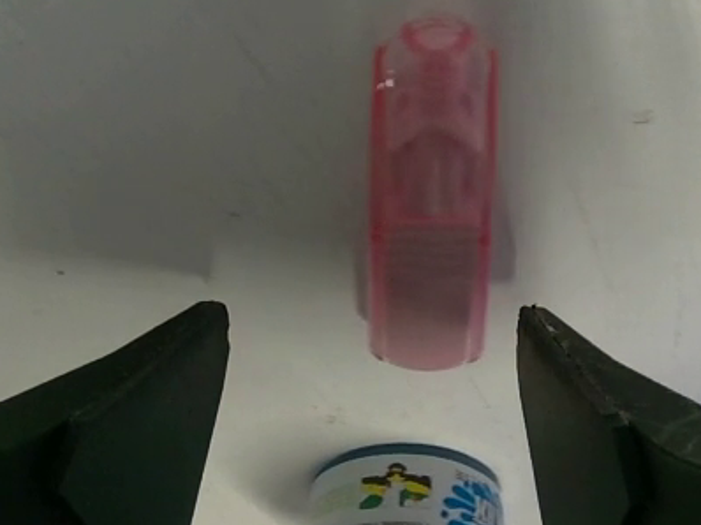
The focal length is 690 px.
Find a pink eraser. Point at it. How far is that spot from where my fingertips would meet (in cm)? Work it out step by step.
Where the fingertips would meet: at (368, 319), depth ≈ 14.9 cm
Pink eraser: at (432, 154), depth ≈ 12.9 cm
Ahead = object depth - fingertip depth = 12.9 - 14.9 = -2.0 cm
Right of the fingertips ≈ 1.3 cm
Down from the fingertips ≈ -3.3 cm
Total distance = √(ahead² + right² + down²) = √((-2.0)² + 1.3² + (-3.3)²) = 4.1 cm
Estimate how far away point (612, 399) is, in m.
0.091
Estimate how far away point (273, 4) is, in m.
0.117
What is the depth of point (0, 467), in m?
0.067
